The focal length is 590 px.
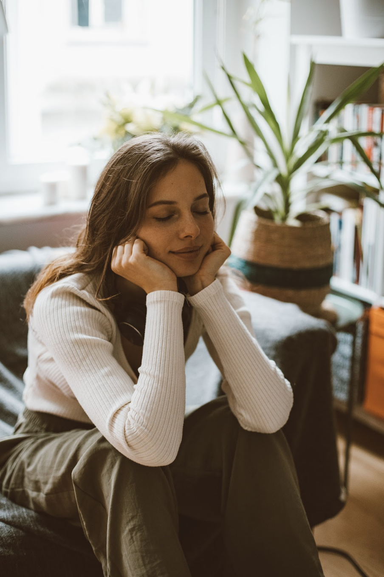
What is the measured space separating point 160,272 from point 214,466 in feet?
1.33

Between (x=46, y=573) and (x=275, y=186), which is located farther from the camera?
(x=275, y=186)

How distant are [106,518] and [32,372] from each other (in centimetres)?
37

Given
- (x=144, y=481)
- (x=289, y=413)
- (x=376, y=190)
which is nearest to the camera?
(x=144, y=481)

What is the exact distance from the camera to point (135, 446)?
1012mm

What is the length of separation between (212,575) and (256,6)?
2044 mm

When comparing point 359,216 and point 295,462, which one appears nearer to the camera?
point 295,462

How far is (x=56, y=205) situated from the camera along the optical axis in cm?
213

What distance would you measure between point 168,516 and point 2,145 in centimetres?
163

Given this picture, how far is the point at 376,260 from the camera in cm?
203

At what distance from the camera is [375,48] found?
6.05 ft

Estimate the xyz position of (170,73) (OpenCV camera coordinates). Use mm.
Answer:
(-92, -919, 2539)

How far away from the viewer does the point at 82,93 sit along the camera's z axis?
237 centimetres

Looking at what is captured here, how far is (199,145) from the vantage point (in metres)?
1.28

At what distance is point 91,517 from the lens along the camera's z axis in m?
1.08

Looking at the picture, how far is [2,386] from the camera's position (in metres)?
1.58

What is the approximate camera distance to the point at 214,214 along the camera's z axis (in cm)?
140

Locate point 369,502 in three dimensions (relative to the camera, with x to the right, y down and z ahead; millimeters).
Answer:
(564, 679, 1884)

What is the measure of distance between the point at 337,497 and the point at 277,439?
0.48 metres

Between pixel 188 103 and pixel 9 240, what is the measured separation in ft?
2.76

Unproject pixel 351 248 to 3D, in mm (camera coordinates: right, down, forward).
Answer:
(583, -145, 2174)

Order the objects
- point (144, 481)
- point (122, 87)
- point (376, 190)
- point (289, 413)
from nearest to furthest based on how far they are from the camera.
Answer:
point (144, 481)
point (289, 413)
point (376, 190)
point (122, 87)

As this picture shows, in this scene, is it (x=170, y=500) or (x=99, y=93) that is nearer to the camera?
(x=170, y=500)
